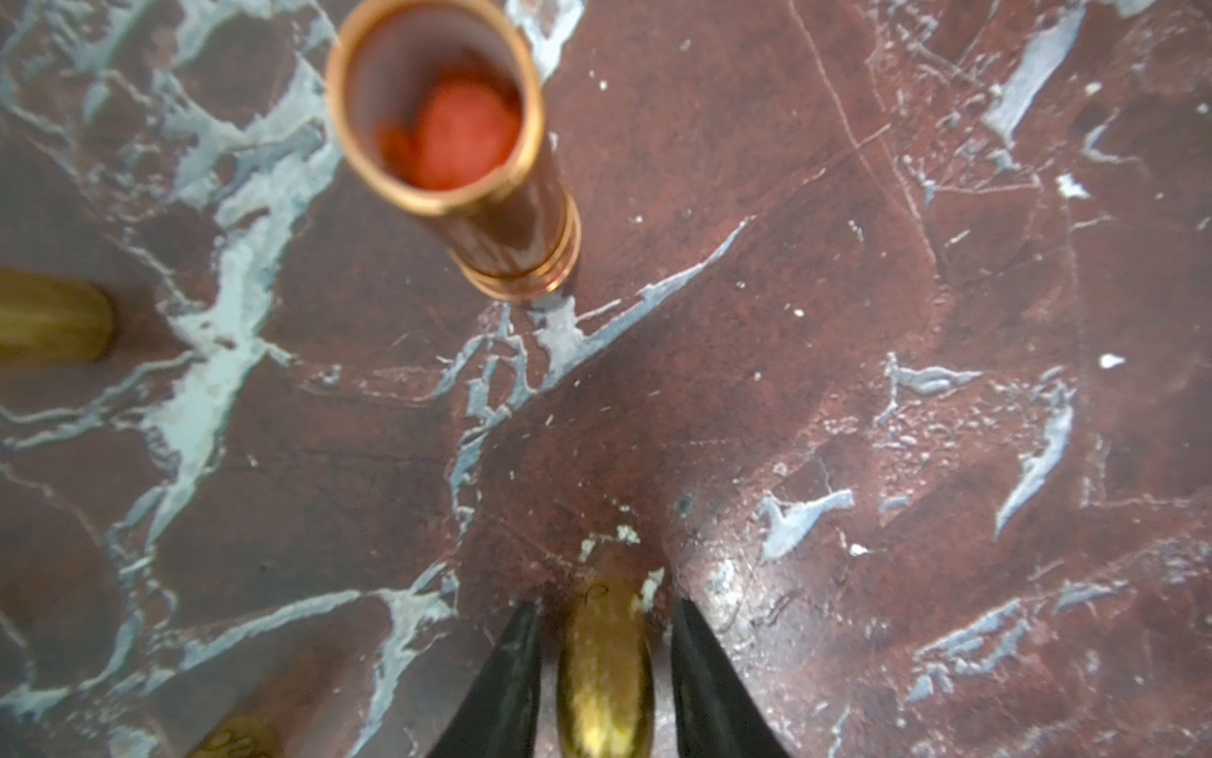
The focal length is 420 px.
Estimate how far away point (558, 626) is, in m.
0.10
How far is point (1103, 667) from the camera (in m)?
0.11
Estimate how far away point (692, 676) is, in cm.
7.4
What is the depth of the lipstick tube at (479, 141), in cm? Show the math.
True size ≈ 1.5 cm
Edge pixels: (360, 176), (545, 122)
Size in pixels = sqrt((545 - 360)^2 + (176 - 122)^2) = 193 px
Depth = focal length * true size / size in pixels = 420 * 1.5 / 193 = 3.3 cm
